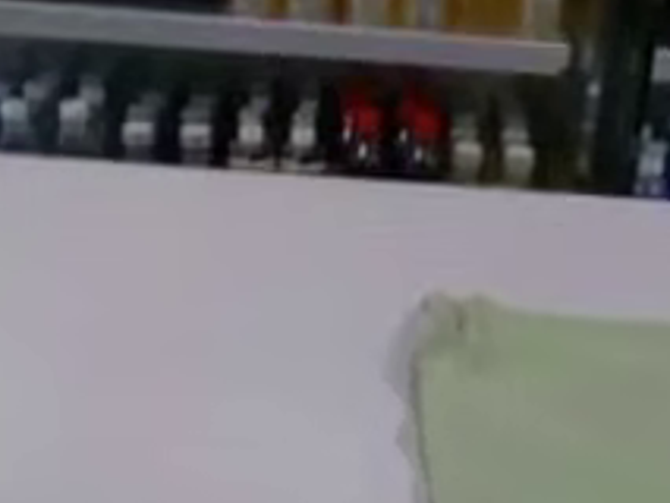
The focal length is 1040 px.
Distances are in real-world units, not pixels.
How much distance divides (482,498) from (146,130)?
1114mm

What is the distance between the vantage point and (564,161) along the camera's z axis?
1.349m

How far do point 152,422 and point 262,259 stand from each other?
156mm

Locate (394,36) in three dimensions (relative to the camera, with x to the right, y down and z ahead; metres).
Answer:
(0.079, -0.266, 1.335)

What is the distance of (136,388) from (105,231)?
6.29 inches

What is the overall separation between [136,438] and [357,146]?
1.023 meters

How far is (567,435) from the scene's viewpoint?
1.436 ft

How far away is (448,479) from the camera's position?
0.401 metres

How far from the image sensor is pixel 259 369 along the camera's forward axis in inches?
18.81

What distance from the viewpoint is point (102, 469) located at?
16.14 inches

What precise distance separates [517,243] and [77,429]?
0.286m

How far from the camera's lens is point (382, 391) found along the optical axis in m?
0.465

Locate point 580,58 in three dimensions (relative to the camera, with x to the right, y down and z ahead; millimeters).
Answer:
(311, -241, 1307)

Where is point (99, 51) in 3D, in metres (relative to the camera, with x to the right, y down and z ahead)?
(-0.340, -0.288, 1.622)

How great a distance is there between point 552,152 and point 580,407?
0.998m

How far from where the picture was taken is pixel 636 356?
493 mm

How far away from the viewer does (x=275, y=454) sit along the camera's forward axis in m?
0.421

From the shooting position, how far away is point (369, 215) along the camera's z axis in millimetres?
634
